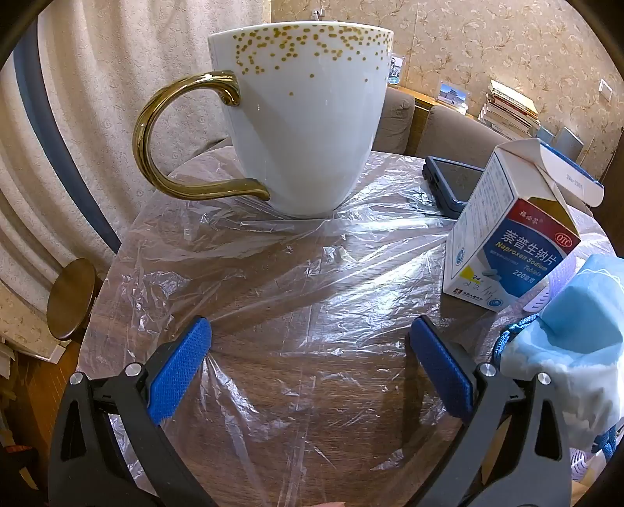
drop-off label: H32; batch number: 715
How far is point (343,390) from where the picture was taken? 9.4 cm
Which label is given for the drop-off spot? The drop-off label is H32.
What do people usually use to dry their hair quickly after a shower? A hair dryer.
Of point (459,283) and point (434,133), is the latter farther from the camera? yes
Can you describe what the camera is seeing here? A round wooden table covered in clear plastic holds a white mug with gold dots and a gold handle, an open medicine-style box, a dark phone-like device and a blue and white drawstring pouch. Two black gripper fingers with blue pads reach in from the bottom. Behind the table are pale curtains, patterned wallpaper and a stack of books or papers.
i need the depth for the plastic-covered counter seen at (312,273) 12.9 cm
How far does point (328,399) lie from the point of view of this shot? 9.2 cm
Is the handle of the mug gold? Yes, it's shiny gold.
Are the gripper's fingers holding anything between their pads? No, the gap is empty.
